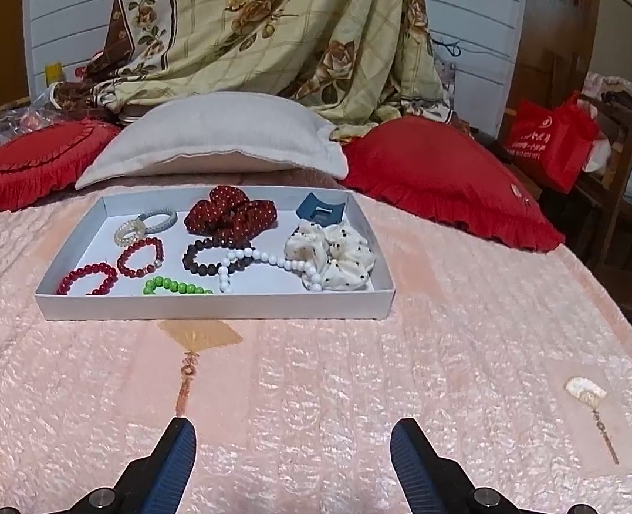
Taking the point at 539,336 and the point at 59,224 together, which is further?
the point at 59,224

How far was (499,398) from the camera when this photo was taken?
10.36 inches

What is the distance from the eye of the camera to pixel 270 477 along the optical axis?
0.19 meters

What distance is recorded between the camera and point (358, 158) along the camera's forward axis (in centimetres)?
61.8

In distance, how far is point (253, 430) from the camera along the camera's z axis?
22.1cm

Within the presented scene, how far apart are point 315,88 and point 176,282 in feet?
2.76

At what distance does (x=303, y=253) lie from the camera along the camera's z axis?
349mm

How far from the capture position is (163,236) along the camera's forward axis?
404mm

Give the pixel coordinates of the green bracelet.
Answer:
[176, 285]

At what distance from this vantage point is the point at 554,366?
30.3cm

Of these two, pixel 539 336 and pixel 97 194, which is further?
pixel 97 194

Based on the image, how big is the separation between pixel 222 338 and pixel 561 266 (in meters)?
0.51

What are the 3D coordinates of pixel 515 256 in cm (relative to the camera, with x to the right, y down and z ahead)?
(29.2, -1.4, 47.7)

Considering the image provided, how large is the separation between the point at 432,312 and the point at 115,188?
495mm

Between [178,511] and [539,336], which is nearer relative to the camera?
[178,511]

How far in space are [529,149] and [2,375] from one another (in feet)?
4.46

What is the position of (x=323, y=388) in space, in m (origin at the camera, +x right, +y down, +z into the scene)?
(0.006, 0.097, 0.257)

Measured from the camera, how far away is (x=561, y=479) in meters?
0.20
